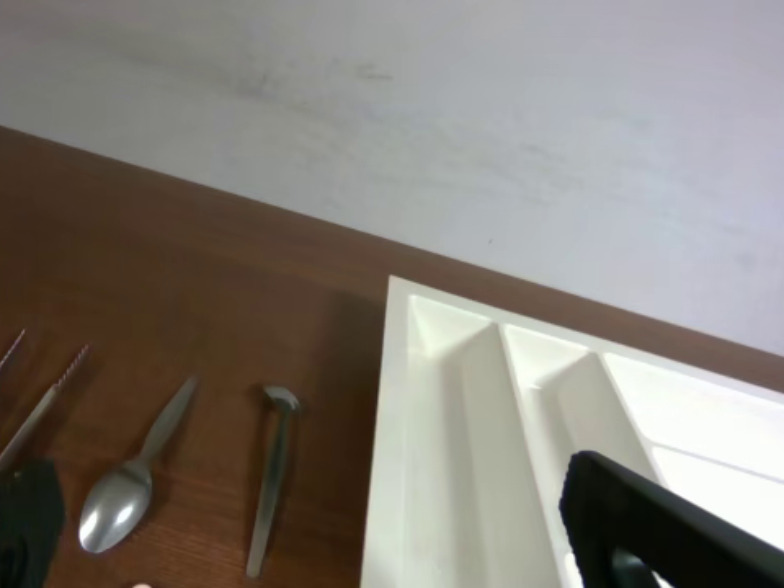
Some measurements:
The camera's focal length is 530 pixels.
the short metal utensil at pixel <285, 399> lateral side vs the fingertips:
Left.
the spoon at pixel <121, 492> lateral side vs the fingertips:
Left.
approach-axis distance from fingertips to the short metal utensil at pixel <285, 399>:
21.7 cm.
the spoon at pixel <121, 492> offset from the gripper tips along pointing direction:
11.8 cm.
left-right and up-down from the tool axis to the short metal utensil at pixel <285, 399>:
Left: 2.2 cm, down: 14.7 cm.
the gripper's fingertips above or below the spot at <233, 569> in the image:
Above.
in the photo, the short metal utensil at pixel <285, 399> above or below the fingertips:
Above.
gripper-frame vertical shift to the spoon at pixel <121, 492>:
Down: 12.8 cm.
